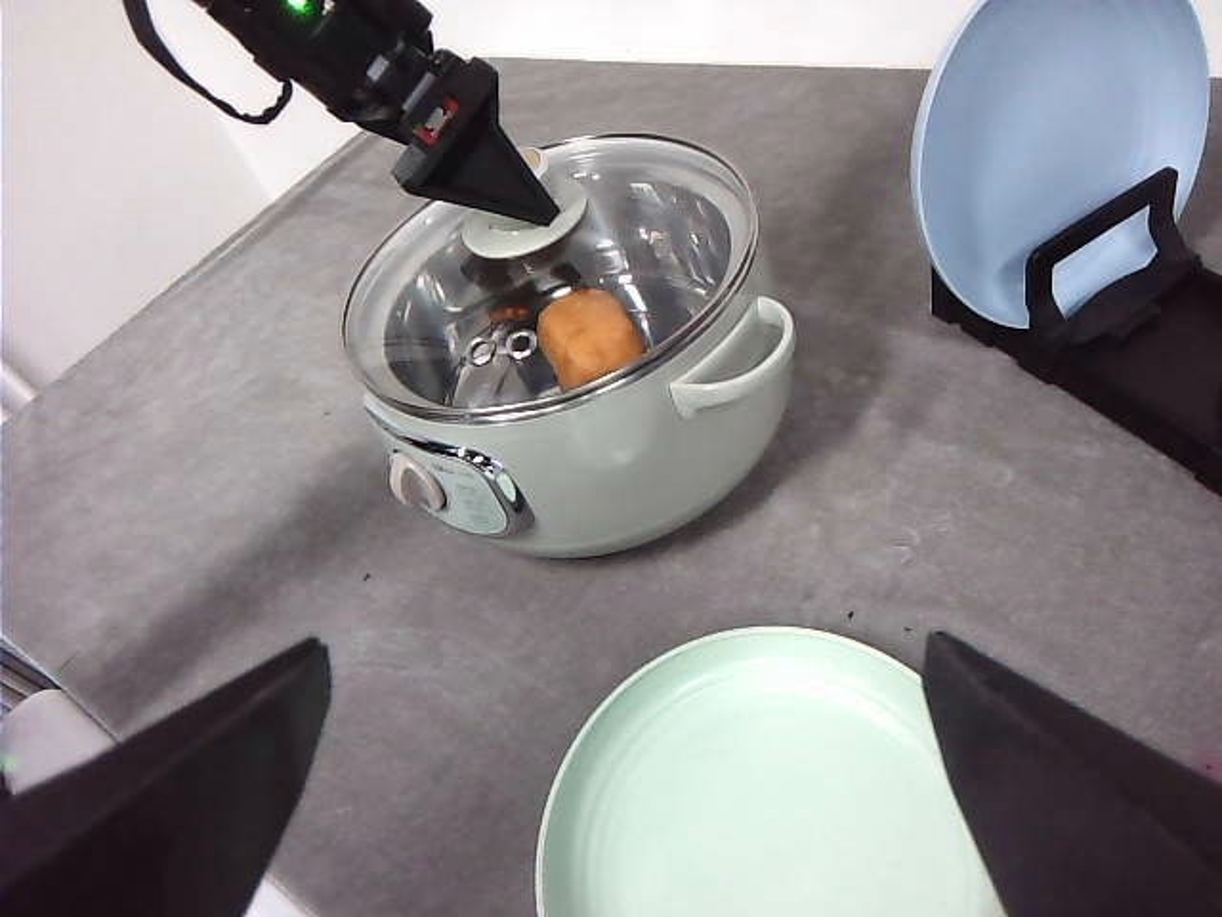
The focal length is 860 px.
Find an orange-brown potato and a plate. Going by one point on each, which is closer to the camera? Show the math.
Orange-brown potato: at (587, 333), depth ≈ 49.2 cm
Plate: at (757, 774), depth ≈ 39.5 cm
Comparison: 39.5 < 49.2
Answer: plate
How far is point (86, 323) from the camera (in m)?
1.425
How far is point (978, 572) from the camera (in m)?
0.442
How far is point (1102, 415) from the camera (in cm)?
48.3
